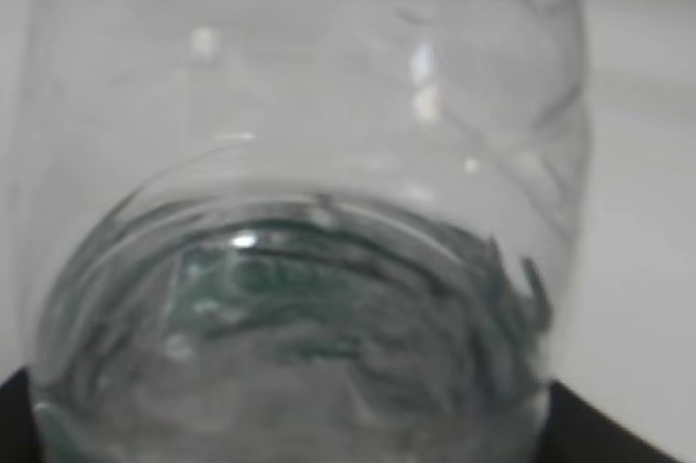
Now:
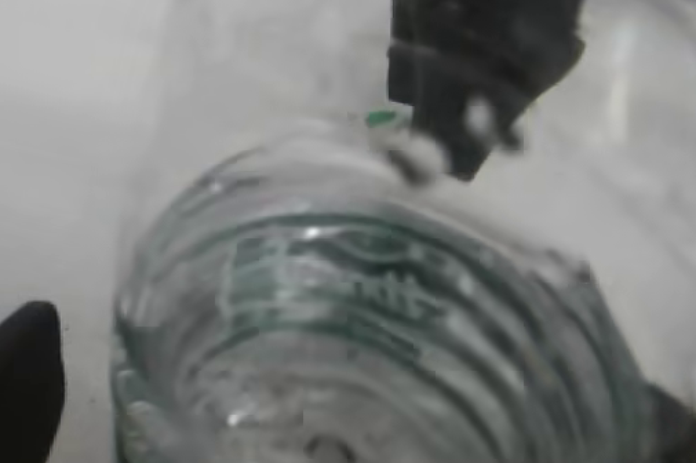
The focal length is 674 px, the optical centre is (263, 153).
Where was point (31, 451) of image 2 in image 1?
on the gripper
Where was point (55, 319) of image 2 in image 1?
on the gripper
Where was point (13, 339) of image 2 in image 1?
on the gripper
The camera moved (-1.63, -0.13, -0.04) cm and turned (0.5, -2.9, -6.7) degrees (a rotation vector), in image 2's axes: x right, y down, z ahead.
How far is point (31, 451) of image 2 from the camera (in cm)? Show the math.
Match in image 1: it moves with the camera, so can't triangulate
Depth: about 10.6 cm
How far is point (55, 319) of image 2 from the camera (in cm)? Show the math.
Match in image 1: it moves with the camera, so can't triangulate
Depth: about 11.7 cm
